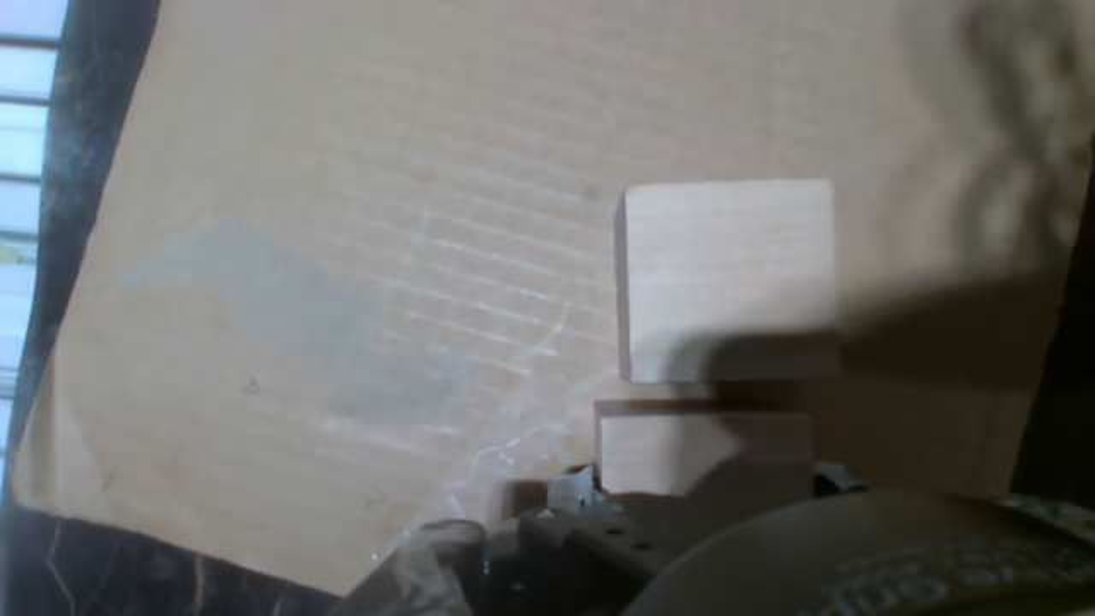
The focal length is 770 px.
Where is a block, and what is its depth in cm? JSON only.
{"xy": [724, 242], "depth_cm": 18.9}
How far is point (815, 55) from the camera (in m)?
0.24
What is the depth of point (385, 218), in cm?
24.2
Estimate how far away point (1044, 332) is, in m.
0.23
